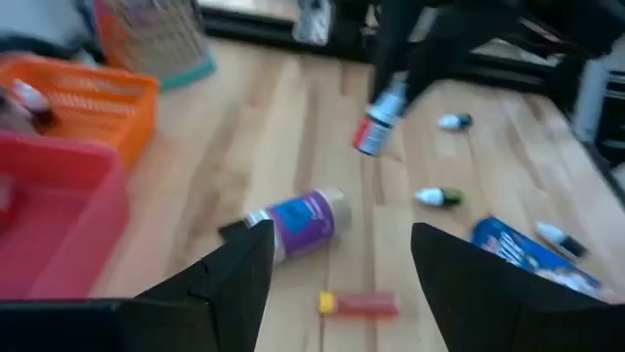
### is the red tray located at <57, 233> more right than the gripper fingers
No.

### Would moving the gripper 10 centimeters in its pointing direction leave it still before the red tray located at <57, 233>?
Yes.

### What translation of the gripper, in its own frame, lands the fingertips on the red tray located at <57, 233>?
Left: 23.4 centimeters, down: 8.1 centimeters and forward: 14.1 centimeters.

